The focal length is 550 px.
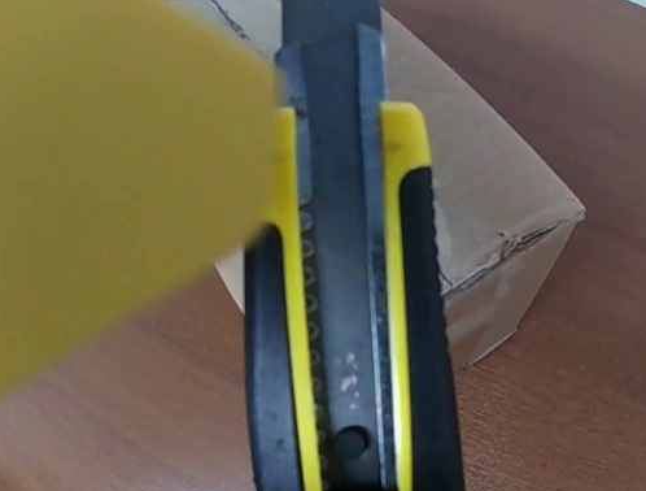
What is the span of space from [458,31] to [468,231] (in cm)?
32.2

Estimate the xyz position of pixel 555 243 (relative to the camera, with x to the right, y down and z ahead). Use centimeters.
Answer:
(9.3, -0.1, 20.5)

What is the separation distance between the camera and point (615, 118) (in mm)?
388

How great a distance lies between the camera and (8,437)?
1.211 ft

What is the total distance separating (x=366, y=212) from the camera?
3.10 inches

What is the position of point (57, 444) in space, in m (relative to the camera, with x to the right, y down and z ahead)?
(-0.207, 0.150, 0.360)

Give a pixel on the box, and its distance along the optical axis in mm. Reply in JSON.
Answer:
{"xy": [493, 188], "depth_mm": 200}

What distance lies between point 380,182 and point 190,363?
31.8cm

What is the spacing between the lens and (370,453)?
73 mm

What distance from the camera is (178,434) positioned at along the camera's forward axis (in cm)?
34.8

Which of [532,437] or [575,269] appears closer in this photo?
[532,437]

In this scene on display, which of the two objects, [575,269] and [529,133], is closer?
[575,269]

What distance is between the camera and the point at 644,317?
322 mm

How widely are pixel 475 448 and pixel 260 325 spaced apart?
0.923 ft

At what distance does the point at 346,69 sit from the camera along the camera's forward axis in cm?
8.3

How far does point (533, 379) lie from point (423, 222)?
0.927ft

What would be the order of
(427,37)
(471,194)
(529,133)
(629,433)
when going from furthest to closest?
(427,37) > (529,133) > (629,433) > (471,194)

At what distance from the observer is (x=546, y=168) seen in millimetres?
203
